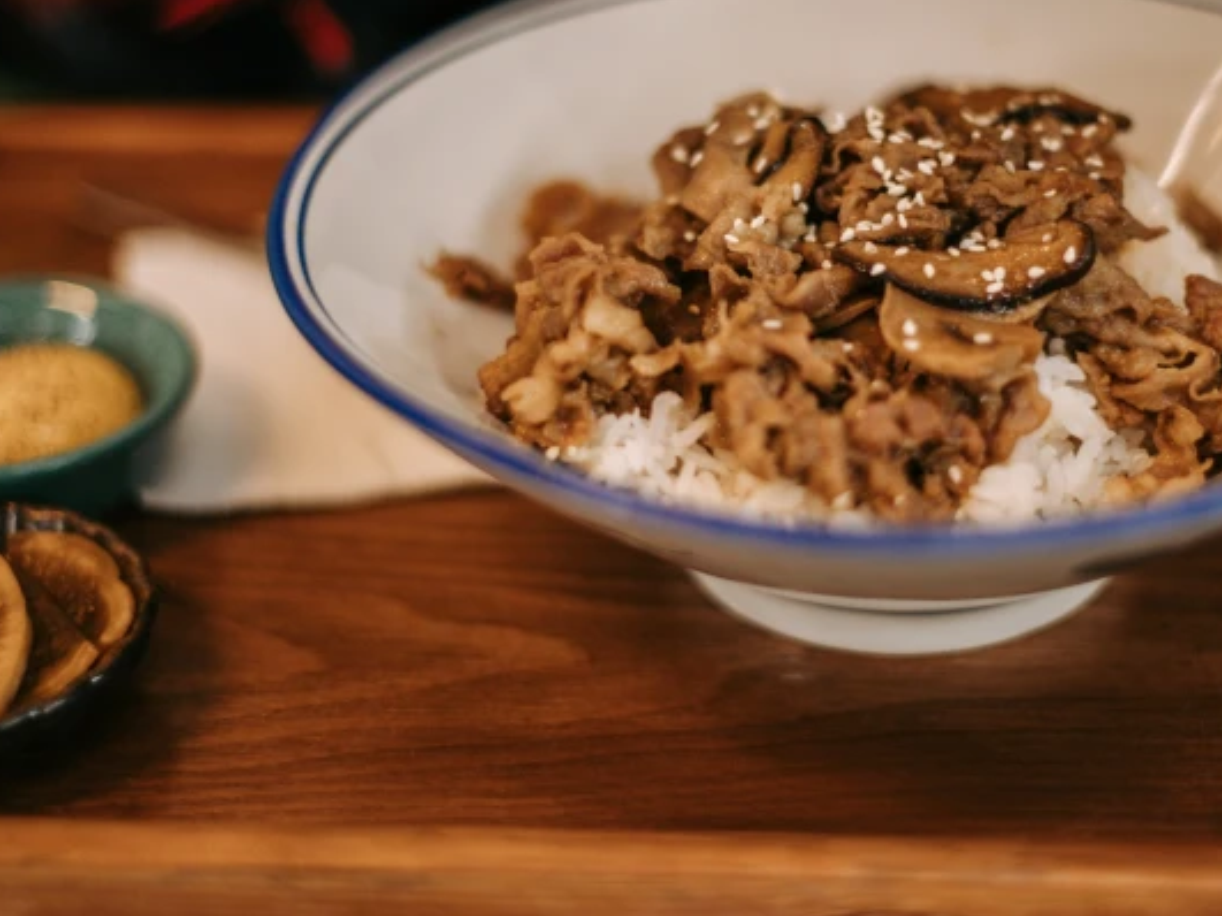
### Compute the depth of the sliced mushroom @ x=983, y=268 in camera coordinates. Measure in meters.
Its depth is about 0.313 meters.

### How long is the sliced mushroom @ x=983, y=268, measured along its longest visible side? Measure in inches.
I make the sliced mushroom @ x=983, y=268 about 1.5 inches.

